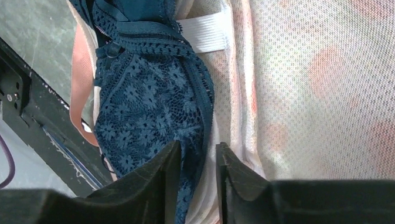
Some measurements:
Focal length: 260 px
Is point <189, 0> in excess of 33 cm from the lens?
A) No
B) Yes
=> A
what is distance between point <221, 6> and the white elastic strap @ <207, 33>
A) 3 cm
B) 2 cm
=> B
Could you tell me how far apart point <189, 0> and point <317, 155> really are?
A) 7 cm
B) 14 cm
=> B
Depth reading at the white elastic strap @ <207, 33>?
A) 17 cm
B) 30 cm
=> A
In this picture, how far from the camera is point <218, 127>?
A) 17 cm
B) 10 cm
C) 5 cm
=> A
